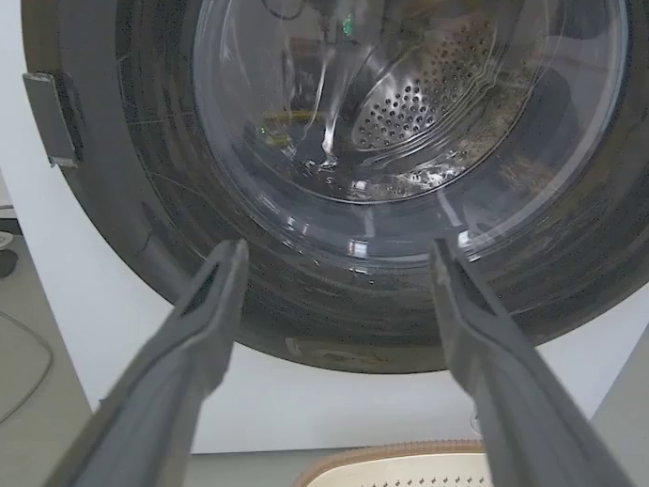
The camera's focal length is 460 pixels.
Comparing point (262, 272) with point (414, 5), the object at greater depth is point (262, 272).
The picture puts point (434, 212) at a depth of 42 cm.
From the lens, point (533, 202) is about 38 cm away.
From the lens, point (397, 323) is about 41 cm away.
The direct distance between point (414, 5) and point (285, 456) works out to 54 cm.
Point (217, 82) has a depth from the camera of 34 cm.
